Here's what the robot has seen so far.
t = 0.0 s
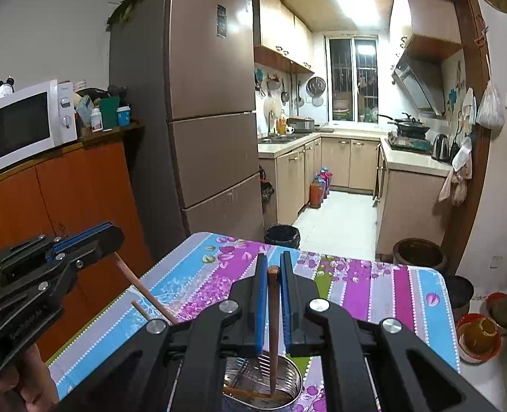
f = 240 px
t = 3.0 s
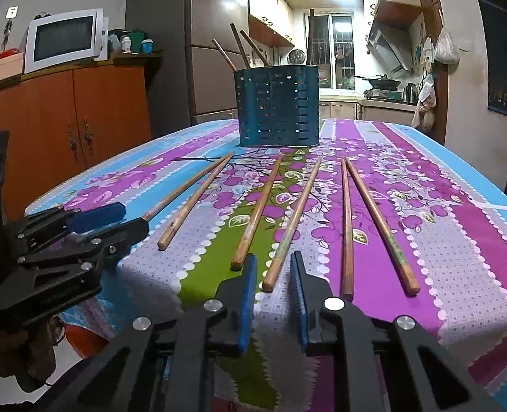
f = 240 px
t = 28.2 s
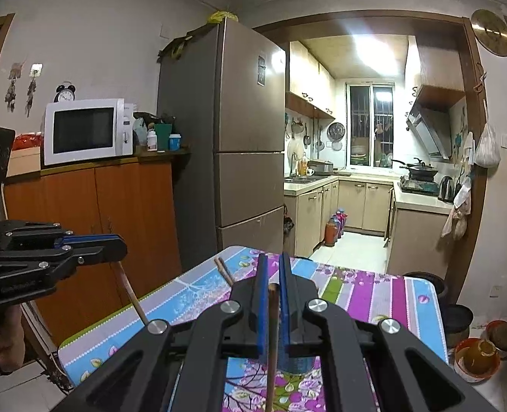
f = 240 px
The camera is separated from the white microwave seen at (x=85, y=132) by 69.9 cm.
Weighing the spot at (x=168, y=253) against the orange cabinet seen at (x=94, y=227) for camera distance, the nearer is the orange cabinet seen at (x=94, y=227).
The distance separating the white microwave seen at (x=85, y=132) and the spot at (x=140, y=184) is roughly 35.9 cm.
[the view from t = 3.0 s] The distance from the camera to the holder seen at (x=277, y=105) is 35.7 cm.
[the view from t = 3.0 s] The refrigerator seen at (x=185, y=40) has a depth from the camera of 86.8 cm.
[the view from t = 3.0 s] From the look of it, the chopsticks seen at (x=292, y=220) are 16.8 cm from the camera.
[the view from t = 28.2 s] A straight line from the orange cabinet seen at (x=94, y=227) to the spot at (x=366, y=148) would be 357.1 cm long.
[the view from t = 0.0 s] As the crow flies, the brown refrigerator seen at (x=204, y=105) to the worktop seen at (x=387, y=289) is 89.6 cm.
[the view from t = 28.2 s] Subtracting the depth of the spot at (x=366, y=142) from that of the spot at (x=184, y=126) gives -208.2 cm.
